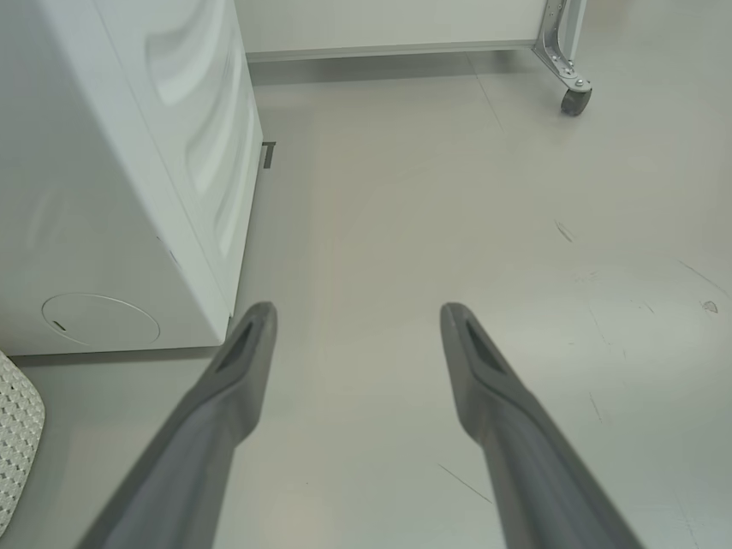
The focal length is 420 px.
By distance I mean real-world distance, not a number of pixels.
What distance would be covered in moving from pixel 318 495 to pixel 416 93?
0.795m

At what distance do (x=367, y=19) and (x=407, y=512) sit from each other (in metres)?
0.826

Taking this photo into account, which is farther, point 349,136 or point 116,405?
point 349,136

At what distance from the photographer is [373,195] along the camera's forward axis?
2.223 feet

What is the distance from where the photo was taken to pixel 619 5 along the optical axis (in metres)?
1.239

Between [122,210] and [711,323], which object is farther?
[711,323]

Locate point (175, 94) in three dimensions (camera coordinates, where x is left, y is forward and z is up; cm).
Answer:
(16.8, 36.6, 15.7)

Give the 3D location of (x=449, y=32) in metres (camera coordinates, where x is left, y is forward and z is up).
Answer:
(-0.155, 0.851, 0.464)

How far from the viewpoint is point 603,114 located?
33.18 inches

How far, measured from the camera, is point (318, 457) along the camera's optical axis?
396mm

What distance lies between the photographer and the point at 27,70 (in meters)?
0.228

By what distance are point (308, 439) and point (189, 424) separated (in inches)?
14.42

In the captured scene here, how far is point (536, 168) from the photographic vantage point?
2.378 ft

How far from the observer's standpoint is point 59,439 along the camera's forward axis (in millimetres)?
398

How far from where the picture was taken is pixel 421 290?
0.545m

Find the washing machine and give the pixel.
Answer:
(51,182)

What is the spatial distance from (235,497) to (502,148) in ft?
2.237

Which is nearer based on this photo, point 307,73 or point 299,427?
point 299,427
